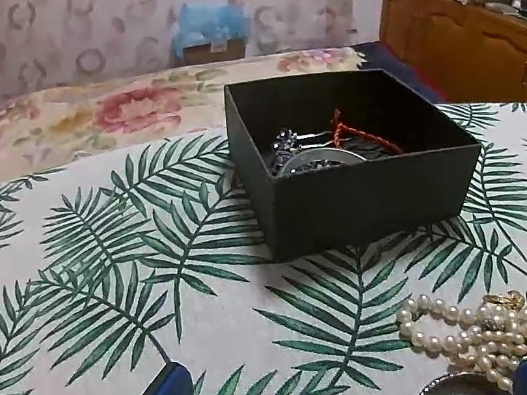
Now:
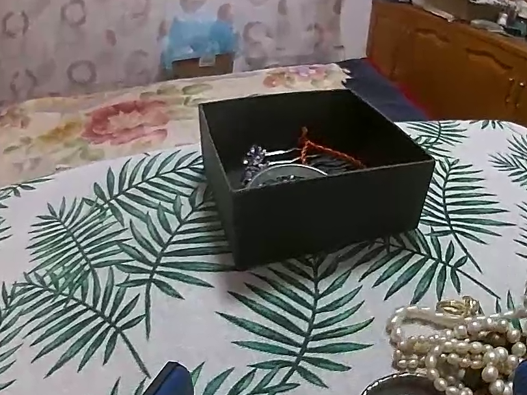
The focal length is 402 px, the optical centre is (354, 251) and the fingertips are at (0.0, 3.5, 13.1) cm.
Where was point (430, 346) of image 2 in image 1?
[482, 343]
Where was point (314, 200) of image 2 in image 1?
[355, 186]
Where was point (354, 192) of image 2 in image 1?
[396, 177]
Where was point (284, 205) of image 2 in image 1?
[324, 192]
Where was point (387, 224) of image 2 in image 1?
[430, 212]
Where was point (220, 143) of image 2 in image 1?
[250, 126]
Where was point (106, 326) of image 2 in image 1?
[132, 328]
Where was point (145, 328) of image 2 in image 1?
[175, 329]
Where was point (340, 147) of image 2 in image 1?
[374, 130]
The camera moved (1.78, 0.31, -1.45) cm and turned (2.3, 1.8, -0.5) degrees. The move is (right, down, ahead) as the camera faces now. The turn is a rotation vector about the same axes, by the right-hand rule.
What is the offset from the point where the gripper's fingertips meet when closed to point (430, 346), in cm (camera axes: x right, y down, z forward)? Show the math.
Same point in image 1: (482, 343)
Lens distortion: too large to triangulate
Depth ≈ 18.9 cm
Right of the camera ≈ 3.7 cm
Down from the camera ≈ 4.7 cm
Offset = (right, down, depth) − fingertips = (3.7, 4.7, 18.9) − (0.0, 3.5, 13.1) = (3.7, 1.2, 5.8) cm
Between the fingers? no
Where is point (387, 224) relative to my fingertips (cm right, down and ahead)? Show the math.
Same point in image 1: (430, 212)
Lens distortion: small
Corrected for the turn = (430, 212) rotated by (-2.3, -1.8, 0.5) degrees = (417, 229)
Shift in x = 417 − 387 = 30 px
Pixels from centre = 417 − 354 = 63 px
Depth = (focal length × move right − pixels from centre × move ahead) / shift = (402 × 1.78 − 63 × (-1.45)) / 30 = (715.56 − (-91.35)) / 30 = 806.91 / 30 = 26.9 cm
Right of the camera = (x − centre x) × depth / focal length = (387 − 354) × 26.9 / 402 = 2.2 cm
Down from the camera = (y − centre y) × depth / focal length = (224 − 251) × 26.9 / 402 = -1.8 cm
Offset = (right, down, depth) − fingertips = (2.2, -1.8, 26.9) − (0.0, 3.5, 13.1) = (2.2, -5.3, 13.8) cm
Between the fingers? no
